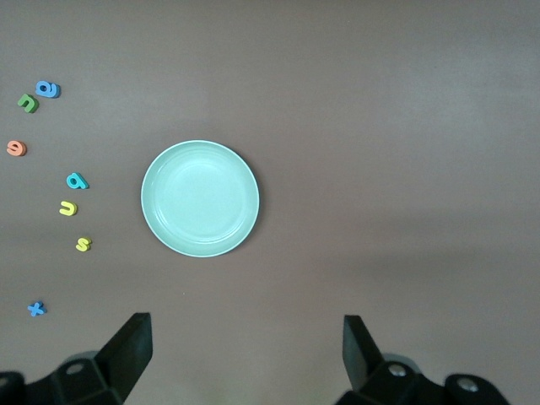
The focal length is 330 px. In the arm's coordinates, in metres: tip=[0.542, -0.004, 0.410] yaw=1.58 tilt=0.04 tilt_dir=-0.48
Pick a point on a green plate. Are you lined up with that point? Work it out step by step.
Green plate: pixel (200, 199)
Where the gripper would land: (267, 203)
Error right in the image ~ -0.117 m
Error up in the image ~ 0.008 m
Image right, in the arm's axes = (cos(yaw), sin(yaw)) = (cos(1.58), sin(1.58)) = (-0.009, 1.000)
Image up, in the arm's axes = (-sin(yaw), cos(yaw)) = (-1.000, -0.009)
Move = error right * image right + error up * image up = -0.117 * (-0.009, 1.000) + 0.008 * (-1.000, -0.009) = (-0.007, -0.117) m
Goal = tip + move = (0.542, -0.004) + (-0.007, -0.117) = (0.535, -0.121) m
Length of the move = sqrt((-0.007)**2 + (-0.117)**2) = 0.117 m
Lined up (within 0.02 m)? 0.117 >= 0.02, so no
